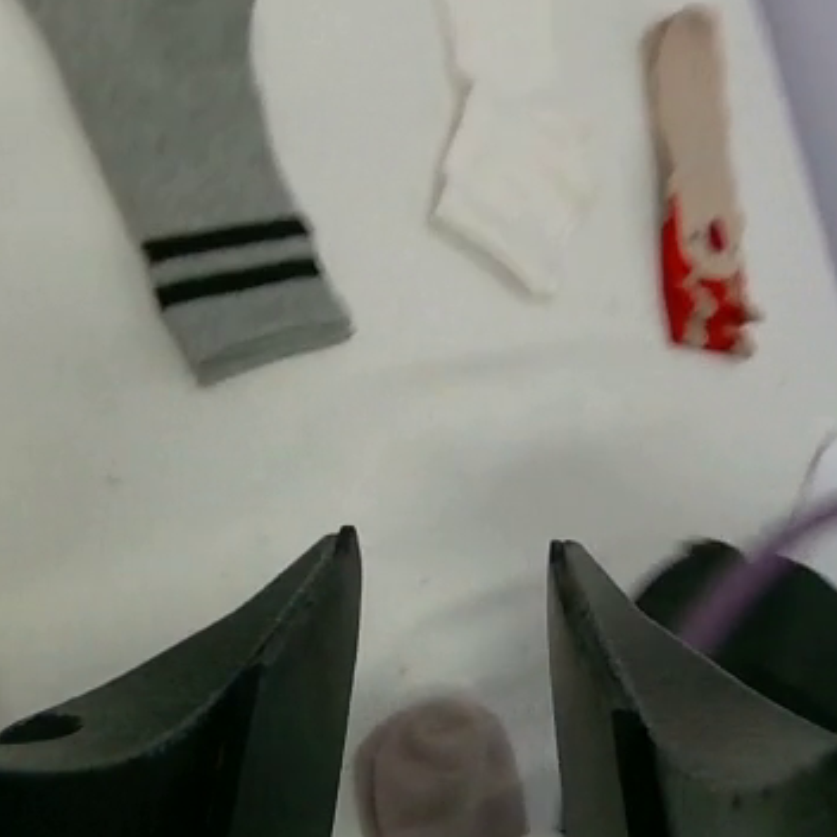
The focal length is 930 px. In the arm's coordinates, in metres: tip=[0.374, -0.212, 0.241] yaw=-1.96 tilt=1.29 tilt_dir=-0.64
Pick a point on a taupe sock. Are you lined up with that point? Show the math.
Taupe sock: pixel (436, 773)
Where the gripper would land if it went straight down: (33, 651)
Gap right in the picture ≈ 0.175 m
Gap up in the picture ≈ -0.041 m
Picture right, in the arm's axes = (cos(yaw), sin(yaw)) = (cos(-1.96), sin(-1.96)) = (-0.379, -0.925)
Picture up, in the arm's axes = (-sin(yaw), cos(yaw)) = (0.925, -0.379)
Move = gap right × picture right + gap up × picture up = 0.175 × (-0.379, -0.925) + (-0.041) × (0.925, -0.379) = (-0.104, -0.146) m
Target = tip + move = (0.374, -0.212) + (-0.104, -0.146) = (0.270, -0.358) m
Length of the move = √((-0.104)² + (-0.146)²) = 0.179 m
Lined up (within 0.02 m)? 0.179 ≥ 0.02, so no
